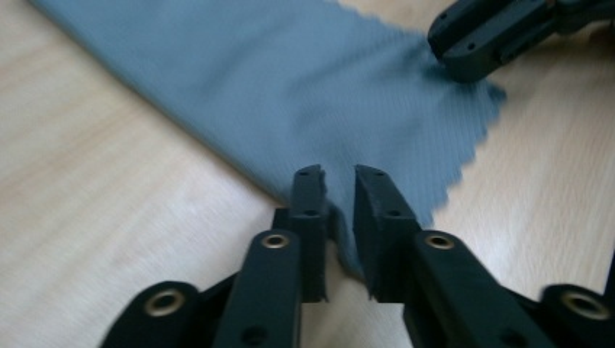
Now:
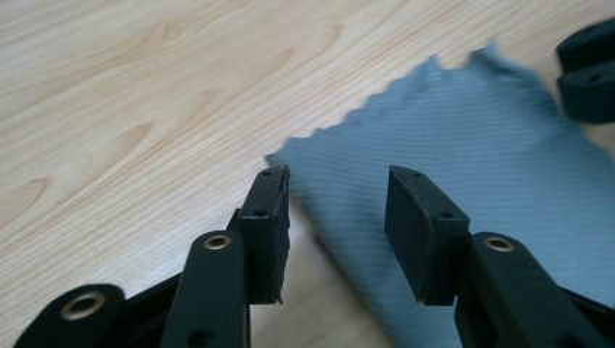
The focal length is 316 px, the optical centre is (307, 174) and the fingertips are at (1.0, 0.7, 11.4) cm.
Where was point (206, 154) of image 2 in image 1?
out of view
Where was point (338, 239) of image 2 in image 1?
[62, 13]
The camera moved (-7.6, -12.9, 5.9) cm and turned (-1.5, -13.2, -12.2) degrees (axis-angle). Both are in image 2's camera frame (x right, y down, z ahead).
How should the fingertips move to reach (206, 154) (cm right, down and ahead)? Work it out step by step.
In image 1: out of view, so can't triangulate
Estimated depth ≈ 14.5 cm
Right of the camera = (x − centre x) × depth / focal length = (206 − 307) × 14.5 / 316 = -4.6 cm
Down from the camera = (y − centre y) × depth / focal length = (154 − 174) × 14.5 / 316 = -0.9 cm
Offset = (right, down, depth) − fingertips = (-4.6, -0.9, 14.5) − (1.0, 0.7, 11.4) = (-5.6, -1.6, 3.1) cm
Between the fingers? no
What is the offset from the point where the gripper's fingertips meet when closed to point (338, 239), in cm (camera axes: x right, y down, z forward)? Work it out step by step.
In image 1: (62, 13)
Lens distortion: small
Corrected for the turn = (62, 13) rotated by (1.5, 13.2, 12.2) degrees = (193, -13)
Shift in y = -13 − 239 = -252 px
Pixels from centre = -13 − 174 = -187 px
Depth = (focal length × move down − pixels from centre × move ahead) / shift = (316 × (-12.9) − (-187) × 5.9) / (-252) = (-4076.4 − (-1103.3)) / (-252) = -2973.1 / (-252) = 11.8 cm
Right of the camera = (x − centre x) × depth / focal length = (338 − 307) × 11.8 / 316 = 1.2 cm
Down from the camera = (y − centre y) × depth / focal length = (239 − 174) × 11.8 / 316 = 2.4 cm
Offset = (right, down, depth) − fingertips = (1.2, 2.4, 11.8) − (1.0, 0.7, 11.4) = (0.2, 1.7, 0.4) cm
Between the fingers? maybe
